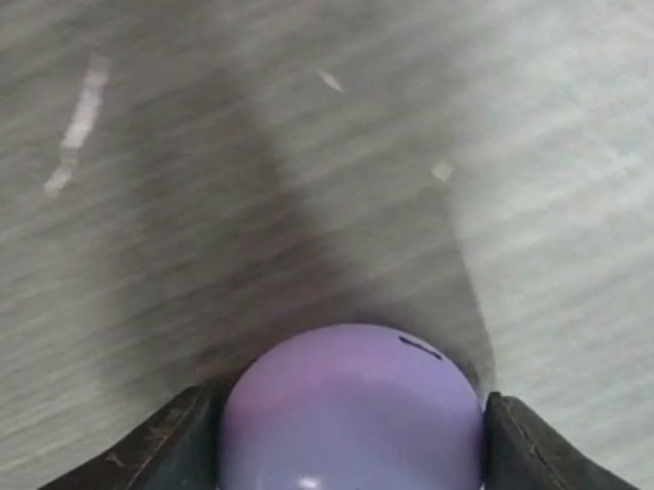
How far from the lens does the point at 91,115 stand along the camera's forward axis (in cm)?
12.7

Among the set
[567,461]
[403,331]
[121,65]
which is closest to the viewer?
[567,461]

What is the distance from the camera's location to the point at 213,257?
138 millimetres

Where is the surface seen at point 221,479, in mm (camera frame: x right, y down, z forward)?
(-19, 42, 137)

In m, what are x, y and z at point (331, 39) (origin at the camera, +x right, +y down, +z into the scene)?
(0.001, -0.032, 0.126)

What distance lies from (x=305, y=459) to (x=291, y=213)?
42 mm

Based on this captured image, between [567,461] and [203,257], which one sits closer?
[567,461]

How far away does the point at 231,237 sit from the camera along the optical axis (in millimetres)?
136

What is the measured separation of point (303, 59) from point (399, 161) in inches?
0.91

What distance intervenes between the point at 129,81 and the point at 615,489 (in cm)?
9.2

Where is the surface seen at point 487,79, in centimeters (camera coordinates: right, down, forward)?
(2.6, -2.7, 13.0)

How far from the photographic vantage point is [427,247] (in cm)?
14.0

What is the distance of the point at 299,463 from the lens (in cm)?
12.9

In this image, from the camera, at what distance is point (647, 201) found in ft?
0.462

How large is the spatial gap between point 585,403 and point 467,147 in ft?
0.199

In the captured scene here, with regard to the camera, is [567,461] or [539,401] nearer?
[567,461]

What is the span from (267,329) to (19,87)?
0.187ft

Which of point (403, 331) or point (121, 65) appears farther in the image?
point (403, 331)

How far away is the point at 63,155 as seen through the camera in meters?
0.129

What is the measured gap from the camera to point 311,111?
13.0 cm

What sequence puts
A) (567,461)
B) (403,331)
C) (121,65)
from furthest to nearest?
1. (403,331)
2. (121,65)
3. (567,461)

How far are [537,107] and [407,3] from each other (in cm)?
2.8

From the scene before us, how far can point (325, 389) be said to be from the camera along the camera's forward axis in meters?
0.128
